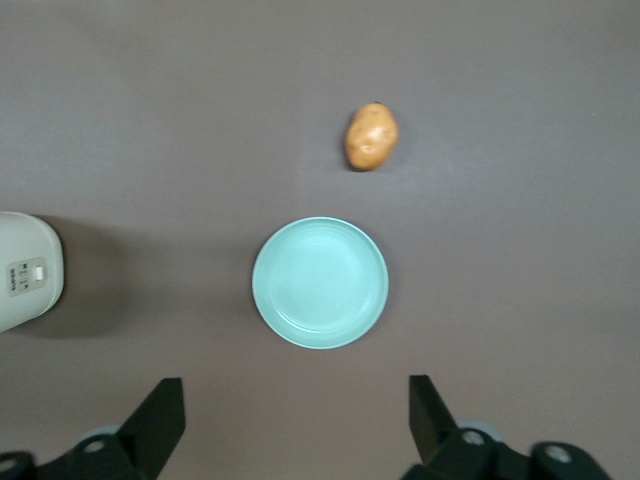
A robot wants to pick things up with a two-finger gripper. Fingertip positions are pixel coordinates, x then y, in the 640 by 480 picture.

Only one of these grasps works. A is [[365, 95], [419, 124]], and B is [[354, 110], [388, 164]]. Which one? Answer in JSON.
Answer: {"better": "B", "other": "slips"}

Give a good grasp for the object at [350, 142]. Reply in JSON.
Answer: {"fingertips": [[343, 126], [397, 151]]}

